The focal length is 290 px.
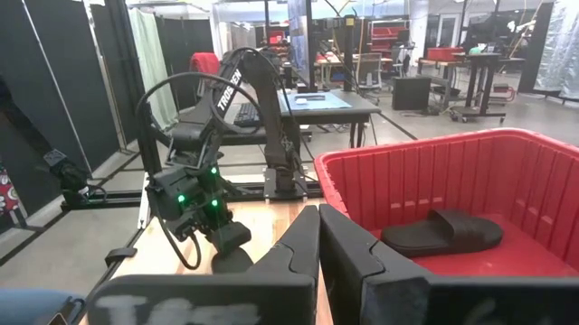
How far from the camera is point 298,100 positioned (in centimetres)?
148.2

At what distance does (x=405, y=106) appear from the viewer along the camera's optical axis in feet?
16.26

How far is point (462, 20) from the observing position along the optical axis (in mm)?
4510

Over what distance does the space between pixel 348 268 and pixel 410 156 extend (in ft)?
1.93

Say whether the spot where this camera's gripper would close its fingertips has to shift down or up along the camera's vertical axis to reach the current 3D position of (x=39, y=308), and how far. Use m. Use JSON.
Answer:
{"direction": "down", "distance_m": 0.206}

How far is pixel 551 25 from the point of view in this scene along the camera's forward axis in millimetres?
4337

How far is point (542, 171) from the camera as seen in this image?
54.0 centimetres

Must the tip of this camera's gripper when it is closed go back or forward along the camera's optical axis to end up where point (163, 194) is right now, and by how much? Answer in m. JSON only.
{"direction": "forward", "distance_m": 0.343}

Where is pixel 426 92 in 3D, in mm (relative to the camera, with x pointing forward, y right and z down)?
(4880, 2253, -1210)

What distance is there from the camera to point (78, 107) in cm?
303.3

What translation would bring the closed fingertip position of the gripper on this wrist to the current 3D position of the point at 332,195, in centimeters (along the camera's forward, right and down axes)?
(34.4, 5.3, 2.8)

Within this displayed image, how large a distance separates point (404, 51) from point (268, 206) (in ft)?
16.18

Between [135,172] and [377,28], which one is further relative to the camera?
[377,28]

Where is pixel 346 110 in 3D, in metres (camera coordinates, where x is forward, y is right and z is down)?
(1.261, 0.239, -0.234)

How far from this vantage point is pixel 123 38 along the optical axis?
0.66m

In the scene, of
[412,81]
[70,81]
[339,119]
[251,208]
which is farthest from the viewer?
[412,81]

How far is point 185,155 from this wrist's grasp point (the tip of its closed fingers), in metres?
0.42

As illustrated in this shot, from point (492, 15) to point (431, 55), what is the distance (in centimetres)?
95.5

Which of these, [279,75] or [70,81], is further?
[70,81]

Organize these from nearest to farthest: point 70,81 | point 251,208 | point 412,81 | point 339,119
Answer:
point 251,208, point 339,119, point 70,81, point 412,81

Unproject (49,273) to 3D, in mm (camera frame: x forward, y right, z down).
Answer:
(1793, -1487, 671)

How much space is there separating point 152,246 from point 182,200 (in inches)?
11.37

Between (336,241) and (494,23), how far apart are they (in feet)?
18.76

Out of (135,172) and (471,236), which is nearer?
(471,236)

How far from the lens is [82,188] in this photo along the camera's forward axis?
83.8 cm

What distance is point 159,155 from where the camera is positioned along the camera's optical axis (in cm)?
86.2

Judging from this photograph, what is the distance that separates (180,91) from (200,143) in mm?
4553
